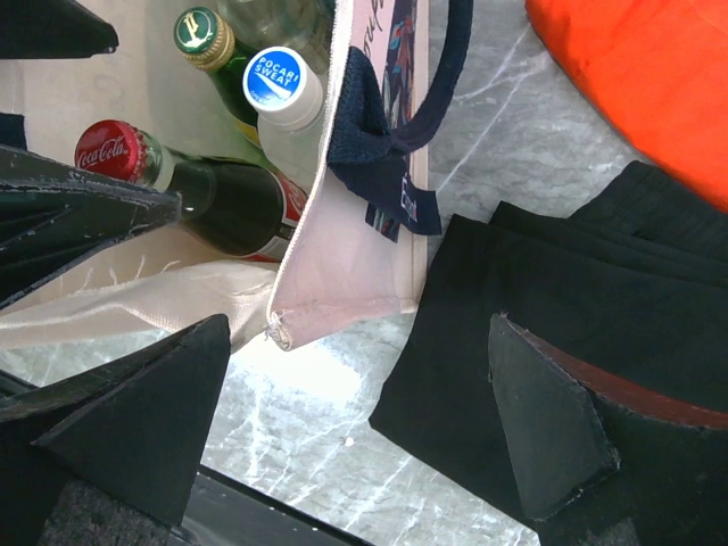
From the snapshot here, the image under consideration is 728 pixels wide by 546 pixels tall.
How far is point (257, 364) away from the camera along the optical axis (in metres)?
0.404

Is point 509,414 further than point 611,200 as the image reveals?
No

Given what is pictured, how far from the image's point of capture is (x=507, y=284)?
340 mm

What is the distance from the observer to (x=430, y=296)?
1.185ft

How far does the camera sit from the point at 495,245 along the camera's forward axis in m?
0.344

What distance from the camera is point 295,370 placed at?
396 millimetres

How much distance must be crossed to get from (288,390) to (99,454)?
12.71 inches

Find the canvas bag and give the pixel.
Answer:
(342,262)

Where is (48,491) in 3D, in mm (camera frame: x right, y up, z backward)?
(-52, -35, -71)

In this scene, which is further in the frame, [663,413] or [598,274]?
[598,274]

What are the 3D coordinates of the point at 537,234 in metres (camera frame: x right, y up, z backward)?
(0.123, 0.027, -0.333)

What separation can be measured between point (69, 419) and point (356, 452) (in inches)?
13.15

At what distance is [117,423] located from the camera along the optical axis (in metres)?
0.088

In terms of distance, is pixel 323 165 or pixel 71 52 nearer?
pixel 323 165

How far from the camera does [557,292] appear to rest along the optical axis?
0.326 meters

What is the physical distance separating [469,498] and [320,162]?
325 millimetres

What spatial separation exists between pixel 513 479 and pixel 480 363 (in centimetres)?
9.0

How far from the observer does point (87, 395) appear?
82 millimetres
